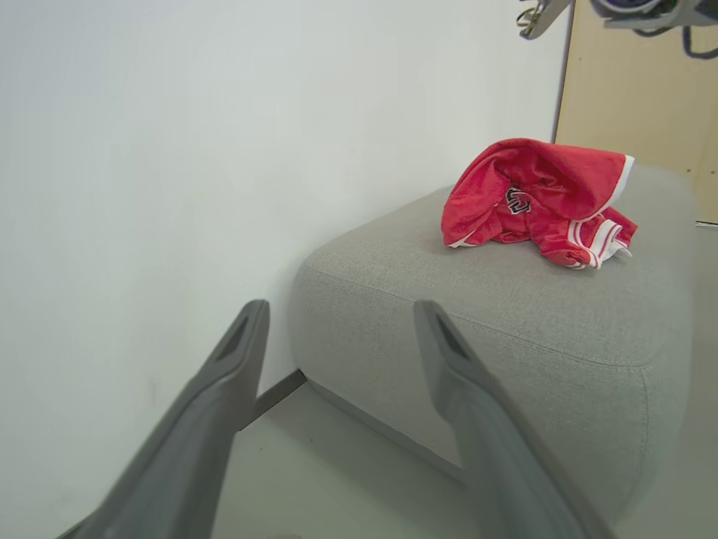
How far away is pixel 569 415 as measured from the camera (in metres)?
0.37

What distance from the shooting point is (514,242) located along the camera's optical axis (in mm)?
535

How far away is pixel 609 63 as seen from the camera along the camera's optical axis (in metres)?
1.41

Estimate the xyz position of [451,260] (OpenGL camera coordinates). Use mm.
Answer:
(128, 12, -514)

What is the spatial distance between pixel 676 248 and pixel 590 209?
0.21 metres

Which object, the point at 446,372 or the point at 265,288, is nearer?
the point at 446,372

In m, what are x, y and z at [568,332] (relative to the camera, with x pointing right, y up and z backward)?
(0.220, -0.066, -0.390)

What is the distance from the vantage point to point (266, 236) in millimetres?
627

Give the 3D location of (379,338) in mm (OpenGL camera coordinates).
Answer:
(28, -96, -513)

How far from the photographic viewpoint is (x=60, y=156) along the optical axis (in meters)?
0.39

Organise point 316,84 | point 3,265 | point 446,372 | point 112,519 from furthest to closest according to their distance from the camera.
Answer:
point 316,84
point 3,265
point 446,372
point 112,519

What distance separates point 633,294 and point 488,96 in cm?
86.5

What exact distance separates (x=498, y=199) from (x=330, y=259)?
26.7cm

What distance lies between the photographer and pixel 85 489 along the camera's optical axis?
0.50 metres

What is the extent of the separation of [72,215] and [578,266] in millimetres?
610

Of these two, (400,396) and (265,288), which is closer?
(400,396)

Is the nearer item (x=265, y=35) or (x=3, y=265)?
(x=3, y=265)

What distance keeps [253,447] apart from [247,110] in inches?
22.74

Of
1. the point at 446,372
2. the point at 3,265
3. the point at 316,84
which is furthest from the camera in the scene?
the point at 316,84

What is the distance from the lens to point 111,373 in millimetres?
492

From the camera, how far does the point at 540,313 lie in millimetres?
412

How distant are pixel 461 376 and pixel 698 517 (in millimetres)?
729

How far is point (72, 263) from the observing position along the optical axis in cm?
42.2
